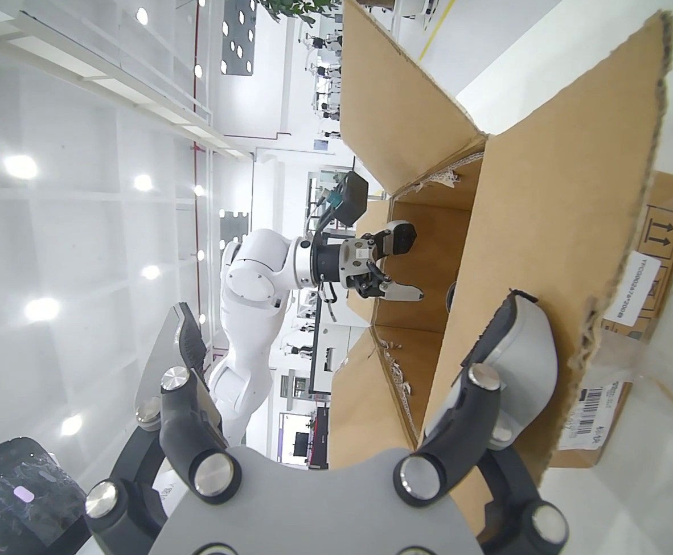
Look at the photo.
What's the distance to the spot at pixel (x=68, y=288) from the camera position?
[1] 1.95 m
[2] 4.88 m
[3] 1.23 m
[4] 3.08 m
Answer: [4]
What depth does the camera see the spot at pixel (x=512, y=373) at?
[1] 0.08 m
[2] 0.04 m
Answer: [1]
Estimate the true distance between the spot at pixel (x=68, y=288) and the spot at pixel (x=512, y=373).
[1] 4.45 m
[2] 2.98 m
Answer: [1]
